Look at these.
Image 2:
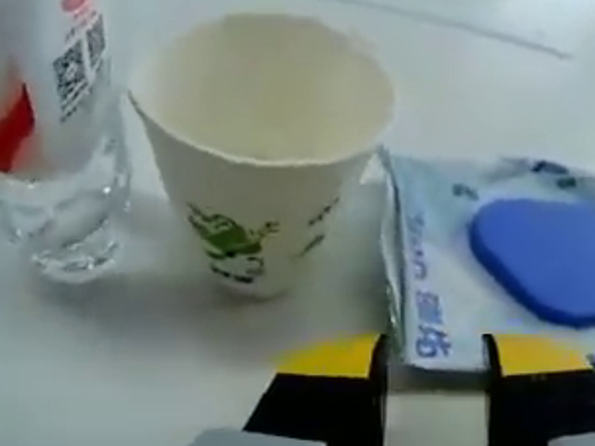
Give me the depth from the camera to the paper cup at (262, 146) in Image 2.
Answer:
approximately 6.0 inches
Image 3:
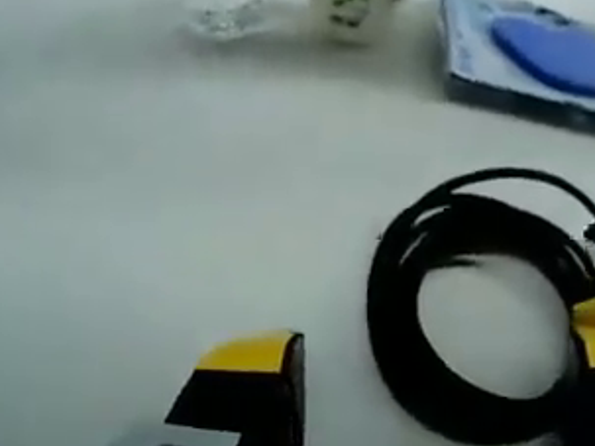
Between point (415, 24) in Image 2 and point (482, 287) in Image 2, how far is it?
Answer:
approximately 9.7 inches
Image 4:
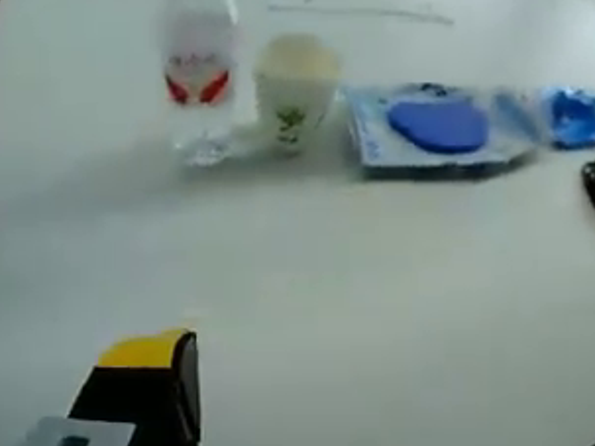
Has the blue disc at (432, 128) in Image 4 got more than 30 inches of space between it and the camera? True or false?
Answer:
false
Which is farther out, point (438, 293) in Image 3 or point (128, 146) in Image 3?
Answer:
point (128, 146) in Image 3
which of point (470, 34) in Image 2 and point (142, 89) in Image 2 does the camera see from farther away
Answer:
point (470, 34) in Image 2
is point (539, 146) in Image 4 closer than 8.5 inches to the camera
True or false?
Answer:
false
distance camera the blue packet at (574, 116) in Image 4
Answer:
approximately 16.6 inches
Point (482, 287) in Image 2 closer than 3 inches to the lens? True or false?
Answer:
false
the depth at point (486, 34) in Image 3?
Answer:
approximately 9.0 inches
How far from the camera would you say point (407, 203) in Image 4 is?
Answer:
approximately 13.1 inches
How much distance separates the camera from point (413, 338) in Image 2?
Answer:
approximately 5.4 inches
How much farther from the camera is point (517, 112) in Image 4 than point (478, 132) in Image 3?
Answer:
7.5 inches
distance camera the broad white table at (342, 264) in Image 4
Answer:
approximately 11.6 inches
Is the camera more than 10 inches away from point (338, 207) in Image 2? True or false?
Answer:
false
